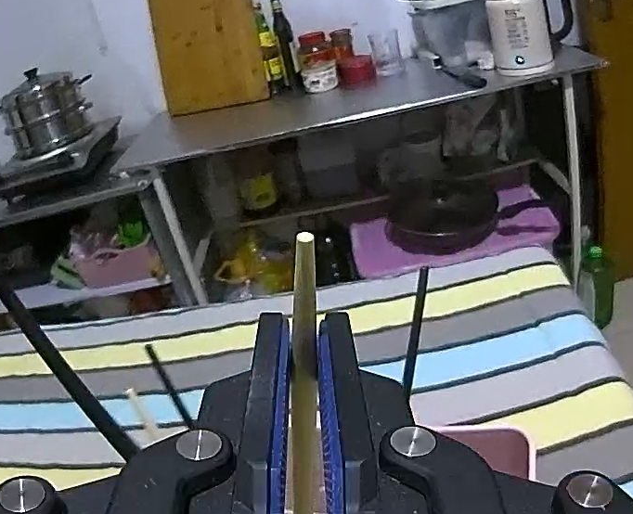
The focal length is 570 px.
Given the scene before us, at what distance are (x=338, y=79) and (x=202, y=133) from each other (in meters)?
0.402

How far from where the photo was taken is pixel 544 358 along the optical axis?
0.490m

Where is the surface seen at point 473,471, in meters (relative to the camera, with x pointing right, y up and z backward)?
(0.023, -0.031, -0.076)

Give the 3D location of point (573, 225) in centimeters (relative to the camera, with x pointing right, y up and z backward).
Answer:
(66.9, 6.7, -138.9)

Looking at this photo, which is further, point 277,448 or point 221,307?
point 221,307

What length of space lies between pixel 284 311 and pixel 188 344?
4.62 inches

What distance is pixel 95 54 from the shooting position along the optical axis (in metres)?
1.580

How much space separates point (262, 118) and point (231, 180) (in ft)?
0.934

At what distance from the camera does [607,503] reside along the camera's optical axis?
6.6 centimetres

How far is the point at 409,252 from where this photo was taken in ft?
4.739

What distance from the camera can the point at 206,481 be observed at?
0.250 feet

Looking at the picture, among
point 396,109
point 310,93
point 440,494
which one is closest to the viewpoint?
point 440,494

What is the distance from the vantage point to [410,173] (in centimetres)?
160.4

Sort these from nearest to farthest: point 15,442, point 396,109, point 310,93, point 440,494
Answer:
1. point 440,494
2. point 15,442
3. point 396,109
4. point 310,93

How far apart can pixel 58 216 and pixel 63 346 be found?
938mm

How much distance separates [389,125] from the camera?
5.356 feet

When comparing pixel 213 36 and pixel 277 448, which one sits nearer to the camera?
pixel 277 448

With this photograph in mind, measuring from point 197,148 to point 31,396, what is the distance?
31.25 inches

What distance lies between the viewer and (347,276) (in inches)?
68.63

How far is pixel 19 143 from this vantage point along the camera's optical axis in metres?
1.381

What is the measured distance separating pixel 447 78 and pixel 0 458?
1248 millimetres

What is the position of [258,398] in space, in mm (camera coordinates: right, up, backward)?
(-9, -24, -93)

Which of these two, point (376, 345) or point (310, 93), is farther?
point (310, 93)
